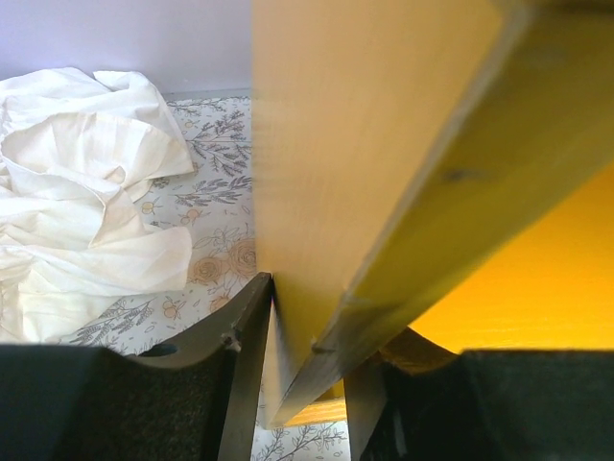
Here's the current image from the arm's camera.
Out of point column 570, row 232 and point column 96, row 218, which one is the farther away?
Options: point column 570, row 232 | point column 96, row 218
point column 96, row 218
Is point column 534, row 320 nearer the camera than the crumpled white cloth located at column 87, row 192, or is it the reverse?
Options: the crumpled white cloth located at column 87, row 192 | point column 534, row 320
point column 534, row 320
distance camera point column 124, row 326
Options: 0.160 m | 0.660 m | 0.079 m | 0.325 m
0.325 m
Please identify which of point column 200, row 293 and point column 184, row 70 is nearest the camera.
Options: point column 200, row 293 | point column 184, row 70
point column 200, row 293
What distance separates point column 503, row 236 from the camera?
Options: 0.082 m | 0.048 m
0.048 m
